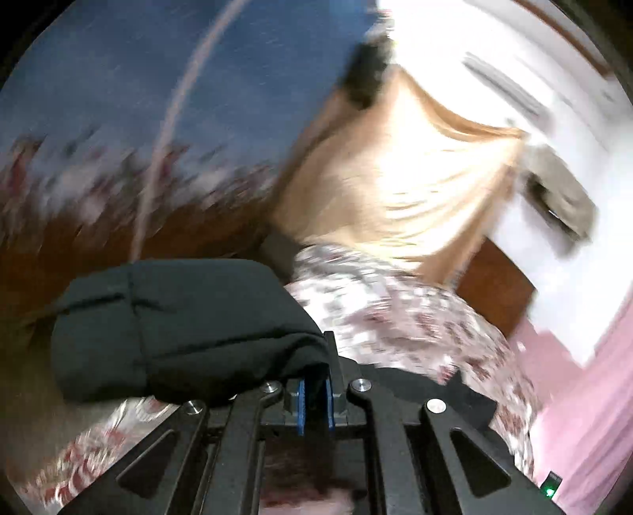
Q: Is it the sleeve at (178, 324) or the surface at (136, 257) that's farther from the camera?
A: The surface at (136, 257).
Q: So is the surface at (501, 276) further from the camera than 35 inches, would you say? Reply YES or NO.
A: YES.
Q: The surface at (501, 276) from the sleeve at (178, 324), distance (inches)? Round it. Spell it out.
A: Seventy-eight inches.
Q: Please report the distance between the lens and the surface at (505, 306). Use inches. Round it. Spell it out.
A: Fifty-seven inches.
Q: Which is more close to camera, the surface at (250, 323) or the surface at (262, 123)?
A: The surface at (250, 323).
Q: How far back from the lens is the surface at (366, 226) (inches)? Round it. Spell it out.
A: Forty-five inches.
